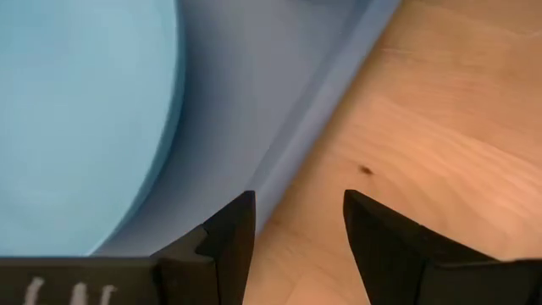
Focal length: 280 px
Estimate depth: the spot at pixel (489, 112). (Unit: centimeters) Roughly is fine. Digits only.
12

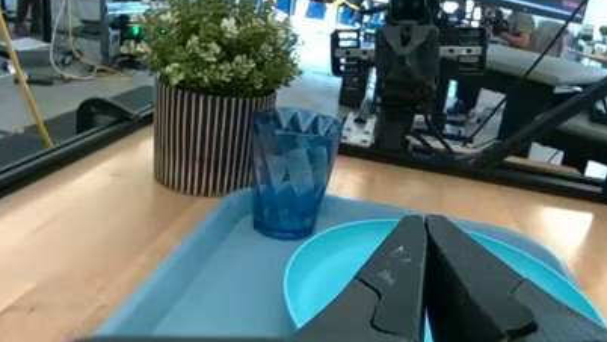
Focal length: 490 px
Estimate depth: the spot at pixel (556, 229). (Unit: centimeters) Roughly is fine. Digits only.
60

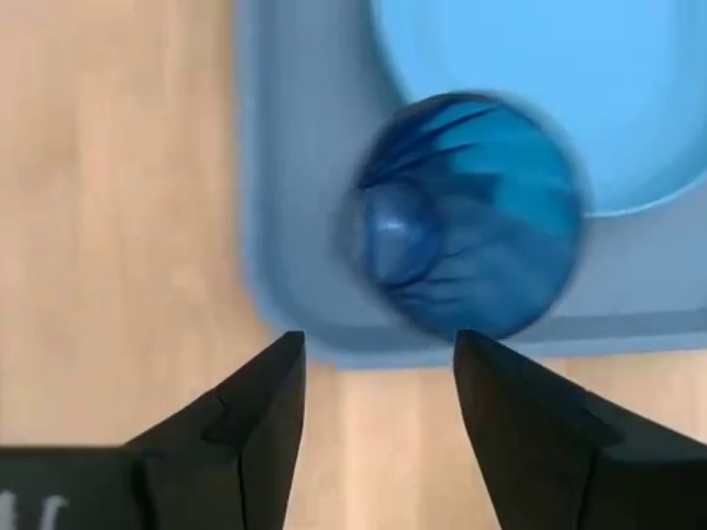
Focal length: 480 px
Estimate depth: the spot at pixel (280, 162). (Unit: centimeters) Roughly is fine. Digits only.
26

